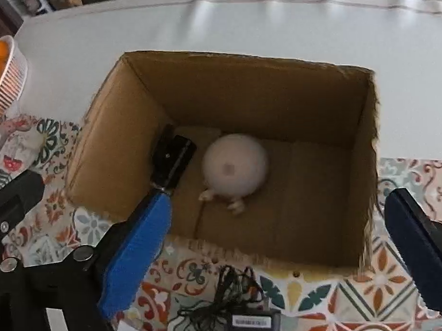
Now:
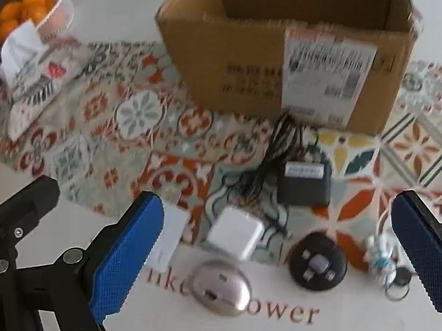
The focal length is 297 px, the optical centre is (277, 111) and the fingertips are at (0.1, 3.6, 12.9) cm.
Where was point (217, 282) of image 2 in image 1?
out of view
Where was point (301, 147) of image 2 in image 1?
[253, 283]
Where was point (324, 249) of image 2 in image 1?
out of view
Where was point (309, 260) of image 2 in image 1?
out of view
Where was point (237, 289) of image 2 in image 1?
out of view
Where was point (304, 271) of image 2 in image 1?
out of view
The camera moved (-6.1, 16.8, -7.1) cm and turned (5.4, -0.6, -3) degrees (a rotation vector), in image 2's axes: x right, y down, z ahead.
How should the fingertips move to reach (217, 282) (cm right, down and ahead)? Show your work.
In image 1: out of view, so can't triangulate
Estimated depth ≈ 23.4 cm
Right of the camera ≈ -5.4 cm
Down from the camera ≈ 15.6 cm
From the fingertips = (right, down, depth) - fingertips = (-5.4, 15.6, 23.4) - (0.1, 3.6, 12.9) = (-5.5, 12.0, 10.5) cm
Between the fingers? no
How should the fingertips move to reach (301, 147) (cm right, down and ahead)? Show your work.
In image 1: (253, 283)
Lens distortion: too large to triangulate
Estimated depth ≈ 33.3 cm
Right of the camera = (x - centre x) × depth / focal length = (301 - 277) × 33.3 / 297 = 2.7 cm
Down from the camera = (y - centre y) × depth / focal length = (147 - 111) × 33.3 / 297 = 4.0 cm
From the fingertips = (right, down, depth) - fingertips = (2.7, 4.0, 33.3) - (0.1, 3.6, 12.9) = (2.6, 0.4, 20.4) cm
Between the fingers? no
